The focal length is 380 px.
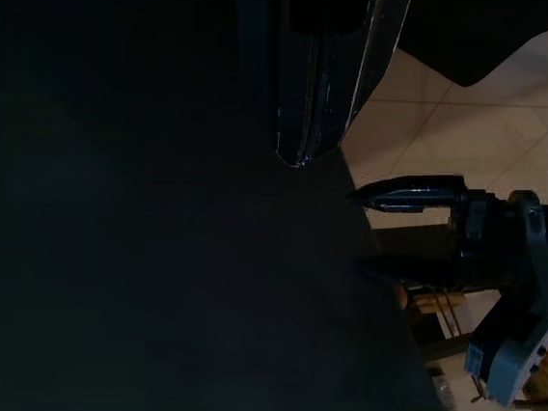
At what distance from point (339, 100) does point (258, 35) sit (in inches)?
0.85

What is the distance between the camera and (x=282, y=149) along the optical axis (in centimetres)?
9.8

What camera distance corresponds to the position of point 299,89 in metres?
0.079

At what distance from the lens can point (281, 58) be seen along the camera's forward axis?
0.242ft

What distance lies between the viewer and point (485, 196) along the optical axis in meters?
0.261

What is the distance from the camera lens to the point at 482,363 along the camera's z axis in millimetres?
220

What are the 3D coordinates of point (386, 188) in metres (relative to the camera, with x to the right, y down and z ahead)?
(0.085, -0.013, 0.287)

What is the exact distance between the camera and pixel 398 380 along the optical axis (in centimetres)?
27.2

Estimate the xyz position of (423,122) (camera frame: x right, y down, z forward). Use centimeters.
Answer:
(41.3, -23.1, 105.3)

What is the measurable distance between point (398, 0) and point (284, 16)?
0.067 ft

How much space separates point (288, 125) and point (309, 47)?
0.068 feet

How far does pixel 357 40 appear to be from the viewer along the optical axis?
0.228 ft

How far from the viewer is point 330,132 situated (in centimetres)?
9.1

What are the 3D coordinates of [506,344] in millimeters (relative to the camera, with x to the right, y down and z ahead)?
(131, 78, 211)

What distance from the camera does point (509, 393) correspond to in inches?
8.21
